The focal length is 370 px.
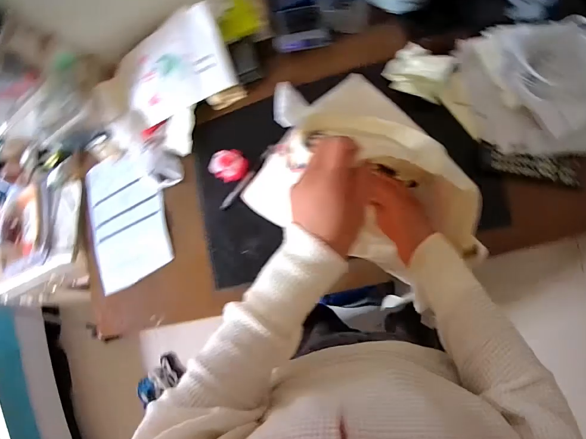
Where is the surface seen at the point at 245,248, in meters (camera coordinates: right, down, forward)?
(-0.078, 0.046, 0.597)

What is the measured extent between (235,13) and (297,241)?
523 millimetres

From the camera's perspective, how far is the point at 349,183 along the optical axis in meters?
0.316

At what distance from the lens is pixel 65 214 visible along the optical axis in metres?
0.757

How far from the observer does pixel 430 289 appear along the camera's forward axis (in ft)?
1.287

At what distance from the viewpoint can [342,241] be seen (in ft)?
1.052

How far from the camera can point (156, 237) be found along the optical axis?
0.676m

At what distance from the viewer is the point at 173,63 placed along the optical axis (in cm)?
62.7

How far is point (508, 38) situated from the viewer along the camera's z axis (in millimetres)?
463

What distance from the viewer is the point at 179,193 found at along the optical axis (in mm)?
671

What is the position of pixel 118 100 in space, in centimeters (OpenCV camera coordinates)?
(-36.6, -25.9, 68.4)

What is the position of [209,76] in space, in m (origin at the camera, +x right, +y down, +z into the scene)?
(-0.151, -0.260, 0.614)

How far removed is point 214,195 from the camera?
0.642m
